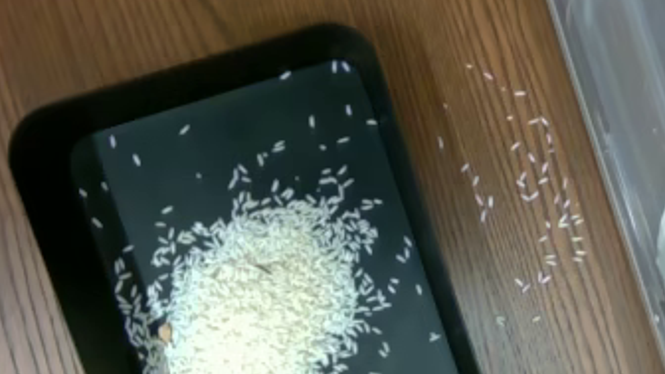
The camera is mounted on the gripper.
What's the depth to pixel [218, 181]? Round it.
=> 37 centimeters
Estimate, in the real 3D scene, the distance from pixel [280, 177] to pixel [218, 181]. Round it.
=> 3 centimeters
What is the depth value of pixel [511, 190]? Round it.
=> 36 centimeters
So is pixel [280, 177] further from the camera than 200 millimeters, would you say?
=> Yes
